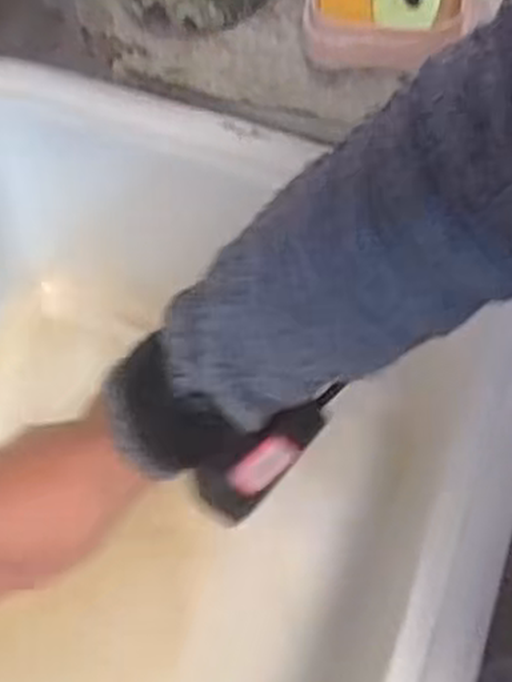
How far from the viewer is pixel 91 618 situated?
56.0 centimetres

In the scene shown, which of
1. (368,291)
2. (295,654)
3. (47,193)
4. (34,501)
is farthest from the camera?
(47,193)

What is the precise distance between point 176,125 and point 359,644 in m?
0.325

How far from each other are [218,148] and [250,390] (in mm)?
214

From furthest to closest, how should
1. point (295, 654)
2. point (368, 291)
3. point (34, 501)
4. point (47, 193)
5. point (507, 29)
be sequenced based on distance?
point (47, 193)
point (295, 654)
point (34, 501)
point (368, 291)
point (507, 29)

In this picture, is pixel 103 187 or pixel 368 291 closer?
pixel 368 291

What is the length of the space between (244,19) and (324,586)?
13.26 inches

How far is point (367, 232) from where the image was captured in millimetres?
315

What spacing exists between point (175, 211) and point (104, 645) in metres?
0.265

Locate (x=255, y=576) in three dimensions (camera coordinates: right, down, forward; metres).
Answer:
(-0.001, 0.141, 0.572)

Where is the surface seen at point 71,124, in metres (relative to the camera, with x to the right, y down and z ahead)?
(-0.114, -0.134, 0.558)

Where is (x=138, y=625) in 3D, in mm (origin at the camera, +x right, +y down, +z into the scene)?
(-70, 167, 560)

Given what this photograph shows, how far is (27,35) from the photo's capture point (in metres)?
0.710

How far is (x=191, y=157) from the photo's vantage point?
541mm

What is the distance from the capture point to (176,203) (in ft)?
1.898

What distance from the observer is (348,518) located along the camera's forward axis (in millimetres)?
584

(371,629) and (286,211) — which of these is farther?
(371,629)

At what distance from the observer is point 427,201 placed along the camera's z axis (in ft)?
0.992

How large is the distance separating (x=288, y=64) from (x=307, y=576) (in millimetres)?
304

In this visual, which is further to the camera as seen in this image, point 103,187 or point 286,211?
point 103,187

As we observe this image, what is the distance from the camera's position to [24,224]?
638 mm

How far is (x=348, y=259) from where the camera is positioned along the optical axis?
323 mm

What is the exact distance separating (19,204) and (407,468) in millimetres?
313
